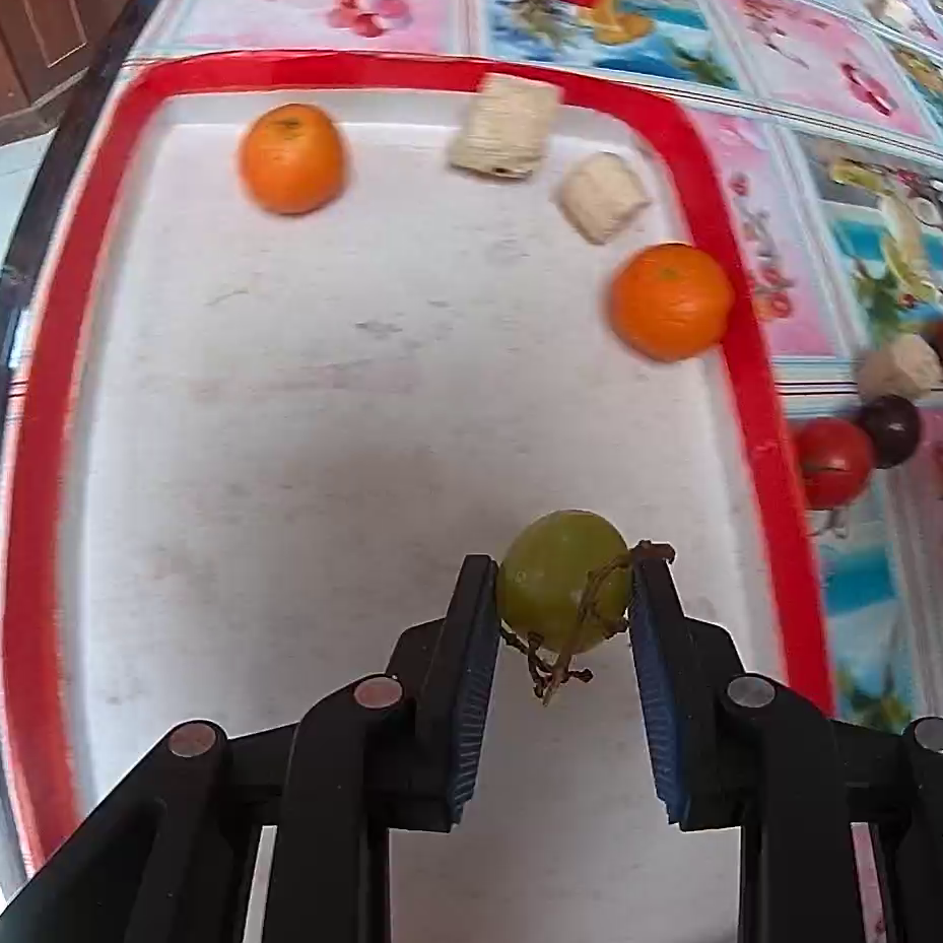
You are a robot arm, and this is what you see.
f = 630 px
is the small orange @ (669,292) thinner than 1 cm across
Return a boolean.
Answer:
False
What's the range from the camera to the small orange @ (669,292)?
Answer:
18 cm
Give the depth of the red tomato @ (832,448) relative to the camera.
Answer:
18 cm
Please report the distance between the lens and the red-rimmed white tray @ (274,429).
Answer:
16 cm
